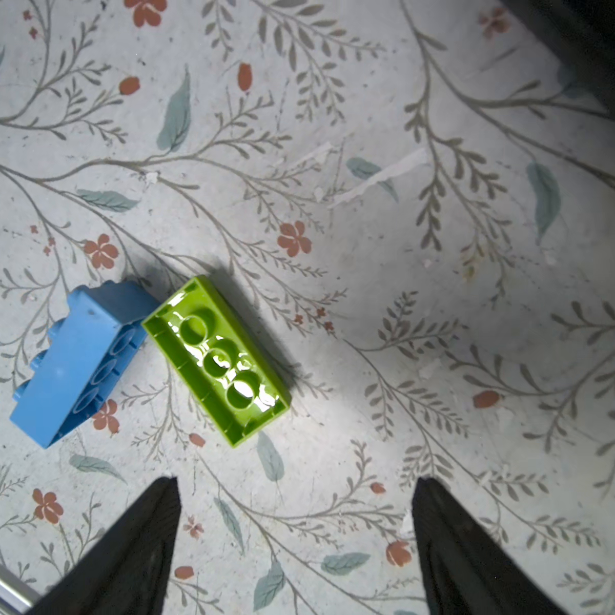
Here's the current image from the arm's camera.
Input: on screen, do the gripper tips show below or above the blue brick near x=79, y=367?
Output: below
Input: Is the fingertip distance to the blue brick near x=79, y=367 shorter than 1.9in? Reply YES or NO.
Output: NO
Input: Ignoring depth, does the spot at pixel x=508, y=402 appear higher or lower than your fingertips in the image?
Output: higher
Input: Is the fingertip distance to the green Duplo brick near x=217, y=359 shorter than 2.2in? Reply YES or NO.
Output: NO
